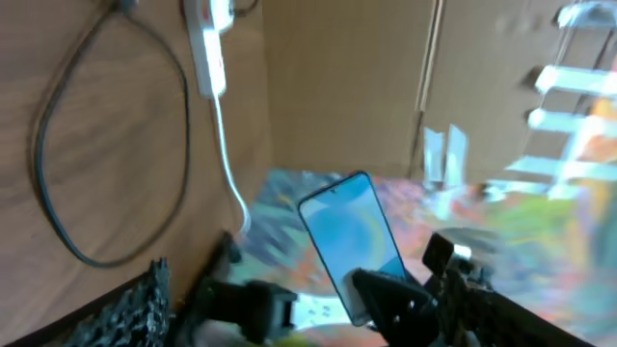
Q: Is the phone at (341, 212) less than 8 cm away from the gripper tips or not? Return a boolean.
A: false
